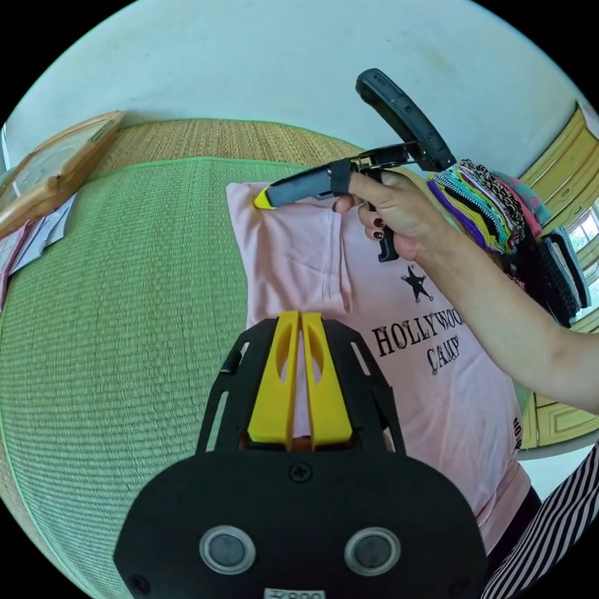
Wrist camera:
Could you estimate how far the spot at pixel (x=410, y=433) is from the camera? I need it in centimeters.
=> 20.2
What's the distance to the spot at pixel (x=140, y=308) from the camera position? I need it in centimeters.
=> 17.7
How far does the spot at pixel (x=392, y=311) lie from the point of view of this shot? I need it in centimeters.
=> 28.6
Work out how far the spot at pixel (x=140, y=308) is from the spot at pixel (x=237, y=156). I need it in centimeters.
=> 35.5
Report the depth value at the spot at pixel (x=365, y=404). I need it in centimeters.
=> 6.6
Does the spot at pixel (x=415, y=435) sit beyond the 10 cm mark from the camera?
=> Yes
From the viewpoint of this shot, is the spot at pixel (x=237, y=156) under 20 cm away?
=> No
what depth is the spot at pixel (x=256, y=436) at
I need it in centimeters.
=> 5.7
